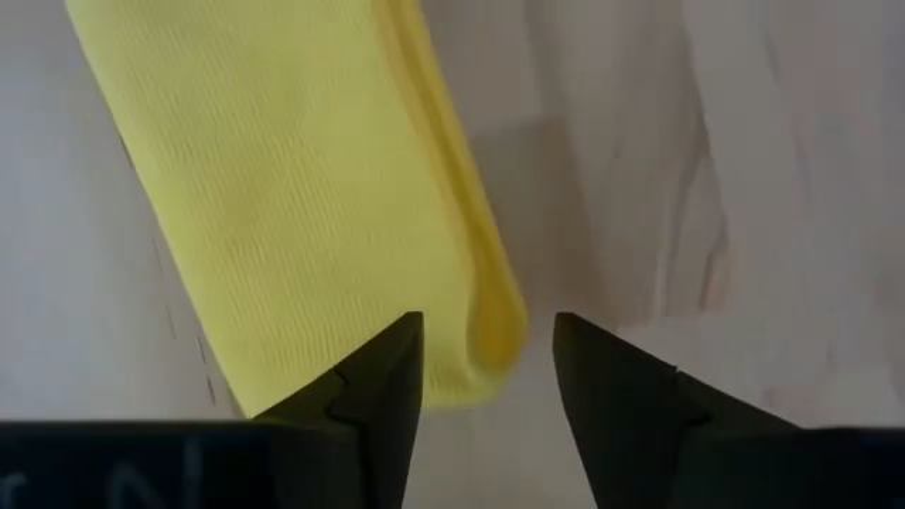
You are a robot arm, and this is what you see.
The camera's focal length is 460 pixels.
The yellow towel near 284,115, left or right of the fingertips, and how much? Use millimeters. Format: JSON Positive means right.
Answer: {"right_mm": -60}
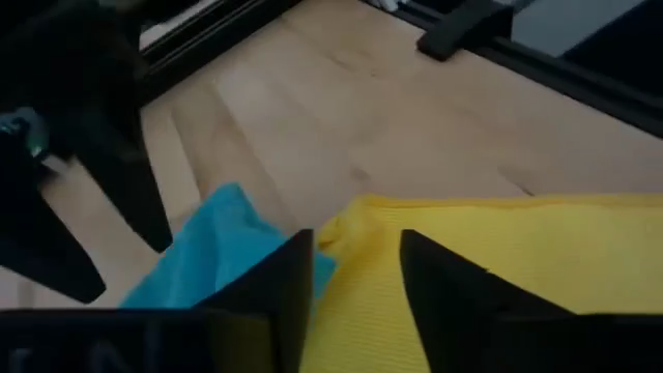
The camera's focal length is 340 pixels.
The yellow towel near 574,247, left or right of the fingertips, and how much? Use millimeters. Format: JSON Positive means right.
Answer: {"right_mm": 82}
